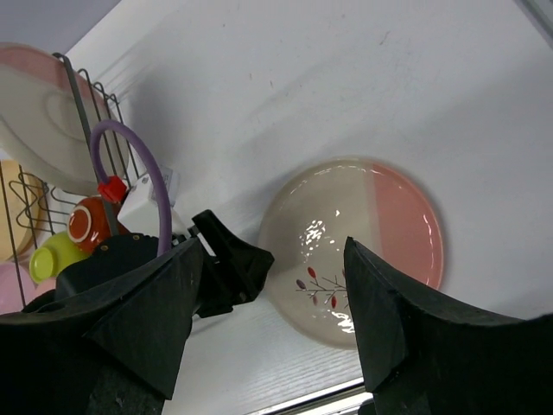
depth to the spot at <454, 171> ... 35.2 cm
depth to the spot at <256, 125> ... 45.4 cm
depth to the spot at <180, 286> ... 12.0 cm
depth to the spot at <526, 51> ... 33.8 cm
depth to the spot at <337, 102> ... 41.2 cm
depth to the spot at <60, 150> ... 39.1 cm
